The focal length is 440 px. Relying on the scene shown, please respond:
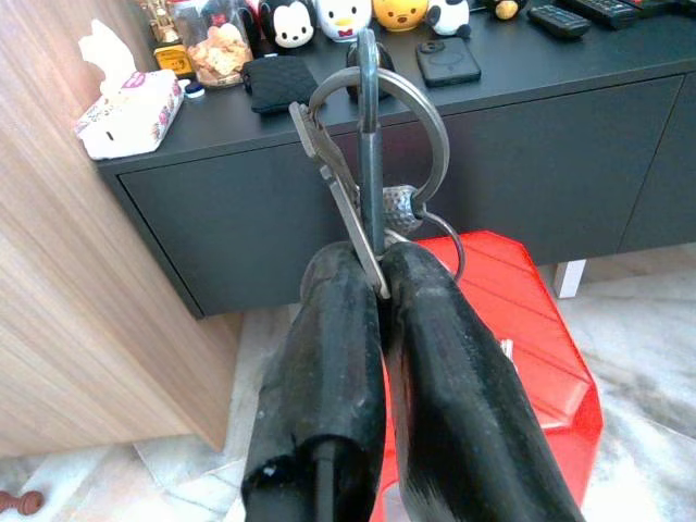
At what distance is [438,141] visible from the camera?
9.6cm

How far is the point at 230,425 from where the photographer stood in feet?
2.898

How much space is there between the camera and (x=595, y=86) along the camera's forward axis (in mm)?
546

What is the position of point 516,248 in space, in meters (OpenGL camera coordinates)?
(0.202, 0.007, -0.511)

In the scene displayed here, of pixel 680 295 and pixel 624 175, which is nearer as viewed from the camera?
pixel 624 175

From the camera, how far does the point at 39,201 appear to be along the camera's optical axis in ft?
1.599

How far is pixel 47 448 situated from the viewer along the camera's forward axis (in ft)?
2.624

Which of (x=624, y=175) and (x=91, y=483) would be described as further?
(x=91, y=483)

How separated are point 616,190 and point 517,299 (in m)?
0.340

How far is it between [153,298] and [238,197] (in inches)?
8.58

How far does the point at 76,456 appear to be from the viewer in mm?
890

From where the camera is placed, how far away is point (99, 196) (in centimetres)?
59.2

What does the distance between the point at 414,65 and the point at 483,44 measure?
119 millimetres

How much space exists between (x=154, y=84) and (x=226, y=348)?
54.0cm

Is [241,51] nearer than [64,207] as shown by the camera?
No

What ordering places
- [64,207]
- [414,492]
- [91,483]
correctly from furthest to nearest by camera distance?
[91,483], [64,207], [414,492]

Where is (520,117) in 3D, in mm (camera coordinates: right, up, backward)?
(230, 178, -568)

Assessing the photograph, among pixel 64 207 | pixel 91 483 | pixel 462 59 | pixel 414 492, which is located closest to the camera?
pixel 414 492

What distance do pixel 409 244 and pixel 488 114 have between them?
534 mm

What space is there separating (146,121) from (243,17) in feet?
1.042

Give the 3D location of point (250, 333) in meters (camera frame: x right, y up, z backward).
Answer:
(-0.224, -0.189, -1.050)

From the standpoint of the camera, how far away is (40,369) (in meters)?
0.616

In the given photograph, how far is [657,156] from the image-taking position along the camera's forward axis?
2.031ft
